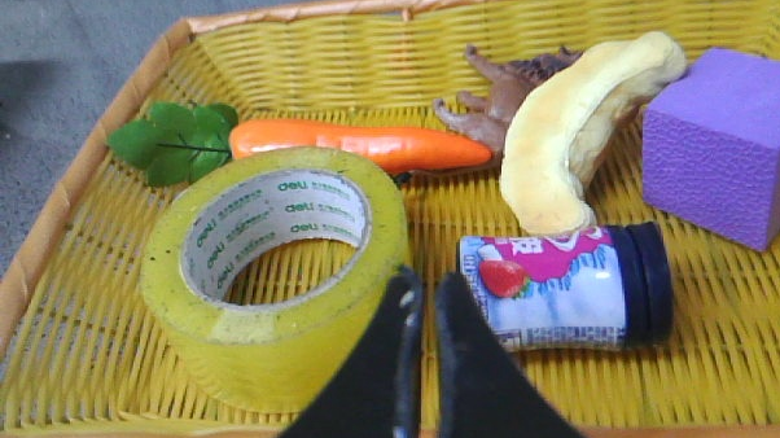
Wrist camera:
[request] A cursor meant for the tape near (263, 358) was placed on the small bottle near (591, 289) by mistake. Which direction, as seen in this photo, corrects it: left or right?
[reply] left
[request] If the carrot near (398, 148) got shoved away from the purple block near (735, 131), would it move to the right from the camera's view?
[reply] no
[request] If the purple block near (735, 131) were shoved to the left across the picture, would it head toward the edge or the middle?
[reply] the middle
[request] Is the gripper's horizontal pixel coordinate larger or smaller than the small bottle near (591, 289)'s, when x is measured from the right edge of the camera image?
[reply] larger
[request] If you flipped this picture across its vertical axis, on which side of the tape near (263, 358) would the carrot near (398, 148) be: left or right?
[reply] left
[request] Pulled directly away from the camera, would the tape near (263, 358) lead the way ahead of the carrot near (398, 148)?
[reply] no
